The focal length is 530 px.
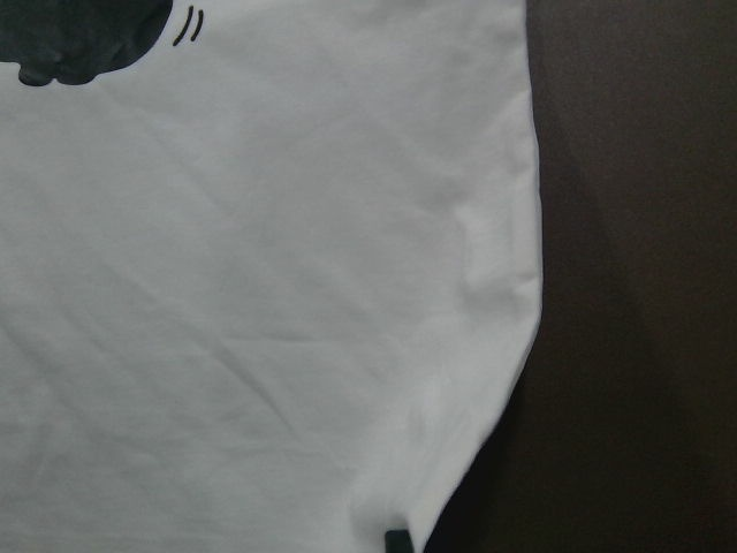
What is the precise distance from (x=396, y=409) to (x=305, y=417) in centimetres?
4.1

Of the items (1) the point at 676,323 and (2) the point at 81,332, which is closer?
(1) the point at 676,323

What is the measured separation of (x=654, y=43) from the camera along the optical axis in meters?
0.213

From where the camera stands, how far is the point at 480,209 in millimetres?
223

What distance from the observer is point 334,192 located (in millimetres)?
238

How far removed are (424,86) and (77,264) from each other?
18.9cm

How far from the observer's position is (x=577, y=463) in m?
0.208

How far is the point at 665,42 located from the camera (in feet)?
0.696

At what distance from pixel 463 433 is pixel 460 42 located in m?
0.164

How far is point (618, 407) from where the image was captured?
0.675 ft

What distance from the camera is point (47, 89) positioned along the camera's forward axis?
278 mm

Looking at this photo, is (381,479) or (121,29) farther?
(121,29)

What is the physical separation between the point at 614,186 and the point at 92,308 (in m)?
0.244

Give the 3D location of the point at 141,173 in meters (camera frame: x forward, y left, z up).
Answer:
(0.262, 0.113, 0.050)

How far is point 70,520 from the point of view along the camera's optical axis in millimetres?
252

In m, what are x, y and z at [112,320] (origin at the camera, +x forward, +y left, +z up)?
(0.258, 0.125, -0.022)

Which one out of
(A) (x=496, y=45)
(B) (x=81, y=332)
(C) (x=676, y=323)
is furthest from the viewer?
(B) (x=81, y=332)

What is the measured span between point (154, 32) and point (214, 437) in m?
0.200

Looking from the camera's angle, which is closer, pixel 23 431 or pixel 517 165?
pixel 517 165

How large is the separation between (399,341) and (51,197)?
0.194m

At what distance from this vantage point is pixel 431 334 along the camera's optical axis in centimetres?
22.4

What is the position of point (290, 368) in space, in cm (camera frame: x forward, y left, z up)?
(23.7, 3.5, -4.2)

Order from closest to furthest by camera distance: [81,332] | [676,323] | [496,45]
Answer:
[676,323] → [496,45] → [81,332]
